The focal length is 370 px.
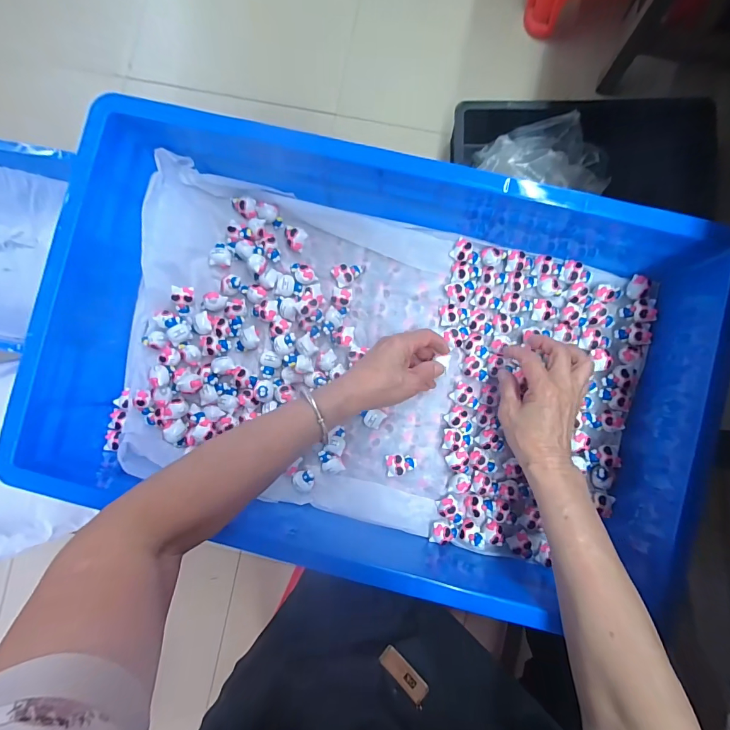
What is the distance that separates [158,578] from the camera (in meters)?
0.255

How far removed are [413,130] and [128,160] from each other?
0.831 meters

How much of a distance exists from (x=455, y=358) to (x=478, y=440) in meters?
0.102

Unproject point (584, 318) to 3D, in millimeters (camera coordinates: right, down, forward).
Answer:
(261, -52, 422)

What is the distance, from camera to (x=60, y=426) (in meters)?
0.420

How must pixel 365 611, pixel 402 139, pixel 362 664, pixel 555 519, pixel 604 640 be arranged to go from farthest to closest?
1. pixel 402 139
2. pixel 365 611
3. pixel 362 664
4. pixel 555 519
5. pixel 604 640

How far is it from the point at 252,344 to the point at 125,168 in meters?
0.227

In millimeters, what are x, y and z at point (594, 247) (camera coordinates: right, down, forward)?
(272, -136, 427)

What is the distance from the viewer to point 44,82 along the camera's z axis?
147.1cm

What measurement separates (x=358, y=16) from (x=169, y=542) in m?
1.364

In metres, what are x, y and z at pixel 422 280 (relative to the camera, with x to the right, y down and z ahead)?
(0.073, -0.102, 0.458)

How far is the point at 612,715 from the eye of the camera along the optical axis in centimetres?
23.4

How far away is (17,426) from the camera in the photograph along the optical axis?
0.377 metres

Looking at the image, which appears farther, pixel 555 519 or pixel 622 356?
pixel 622 356

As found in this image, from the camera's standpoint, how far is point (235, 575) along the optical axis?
0.974m

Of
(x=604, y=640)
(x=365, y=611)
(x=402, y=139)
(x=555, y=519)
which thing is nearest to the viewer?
(x=604, y=640)

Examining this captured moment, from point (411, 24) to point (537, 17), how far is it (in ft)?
1.099

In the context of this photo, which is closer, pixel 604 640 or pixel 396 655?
pixel 604 640

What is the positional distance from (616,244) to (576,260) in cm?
4.8

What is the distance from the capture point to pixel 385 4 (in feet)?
3.504

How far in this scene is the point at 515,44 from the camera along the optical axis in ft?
3.537

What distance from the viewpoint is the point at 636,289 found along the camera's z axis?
1.348 feet
